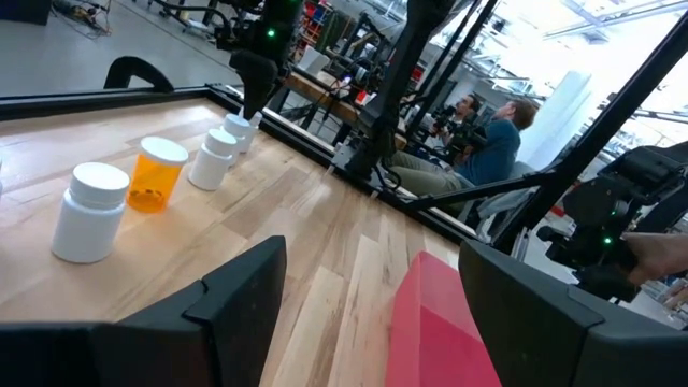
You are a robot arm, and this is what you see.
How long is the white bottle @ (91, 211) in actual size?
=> 7.8 centimeters
